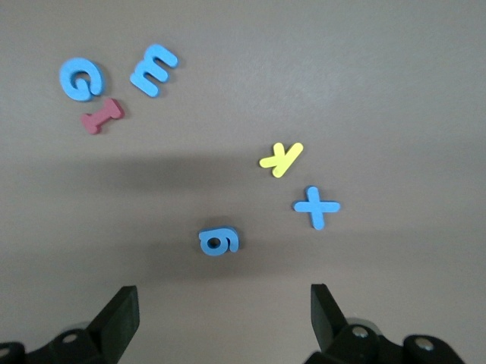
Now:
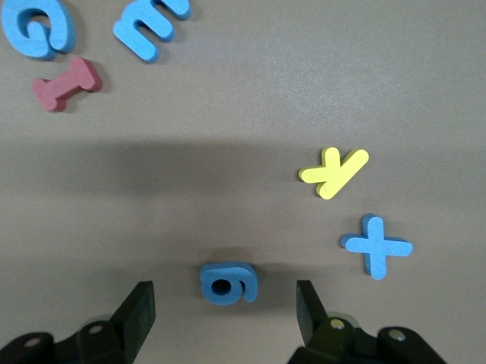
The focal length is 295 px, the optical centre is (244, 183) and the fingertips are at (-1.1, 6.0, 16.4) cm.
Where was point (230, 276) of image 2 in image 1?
[219, 235]
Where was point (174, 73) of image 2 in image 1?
[171, 103]
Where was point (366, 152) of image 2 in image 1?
[301, 144]
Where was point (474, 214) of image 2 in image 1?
[380, 180]
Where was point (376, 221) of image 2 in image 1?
[313, 189]
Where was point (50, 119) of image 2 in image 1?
[92, 139]
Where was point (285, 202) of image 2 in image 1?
[251, 182]
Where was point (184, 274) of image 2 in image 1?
[187, 237]
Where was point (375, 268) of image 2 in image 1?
[316, 222]
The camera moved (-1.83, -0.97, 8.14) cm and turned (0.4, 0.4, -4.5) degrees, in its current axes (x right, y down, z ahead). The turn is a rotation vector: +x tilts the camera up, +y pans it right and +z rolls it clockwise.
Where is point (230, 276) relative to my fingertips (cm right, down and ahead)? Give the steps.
In image 1: (219, 235)
Lens distortion: small
Corrected for the turn = (219, 235) rotated by (-0.4, -0.4, 4.5) degrees = (213, 235)
Disparity in y = 235 − 276 = -41 px
Pixels from centre = 235 − 183 = 52 px
Depth = (focal length × move down − pixels from centre × move ahead) / disparity = (295 × (-0.97) − 52 × 8.14) / (-41) = (-286.15 − 423.28) / (-41) = -709.43 / (-41) = 17.3 cm
Right of the camera = (x − centre x) × depth / focal length = (230 − 244) × 17.3 / 295 = -0.8 cm
Down from the camera = (y − centre y) × depth / focal length = (276 − 183) × 17.3 / 295 = 5.5 cm
From the fingertips = (right, down, depth) − fingertips = (-0.8, 5.5, 17.3) − (-1.1, 6.0, 16.4) = (0.3, -0.5, 0.9) cm
Would the fingertips close on that exact spot? maybe
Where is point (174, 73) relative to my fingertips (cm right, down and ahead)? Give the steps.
In image 1: (171, 103)
Lens distortion: small
Corrected for the turn = (171, 103) rotated by (-0.4, -0.4, 4.5) degrees = (175, 100)
Disparity in y = 100 − 73 = 27 px
Pixels from centre = 100 − 183 = -83 px
Depth = (focal length × move down − pixels from centre × move ahead) / disparity = (295 × (-0.97) − (-83) × 8.14) / 27 = (-286.15 − (-675.62)) / 27 = 389.47 / 27 = 14.4 cm
Right of the camera = (x − centre x) × depth / focal length = (174 − 244) × 14.4 / 295 = -3.4 cm
Down from the camera = (y − centre y) × depth / focal length = (73 − 183) × 14.4 / 295 = -5.4 cm
From the fingertips = (right, down, depth) − fingertips = (-3.4, -5.4, 14.4) − (-1.1, 6.0, 16.4) = (-2.3, -11.4, -2.0) cm
Would the fingertips close on that exact spot? no
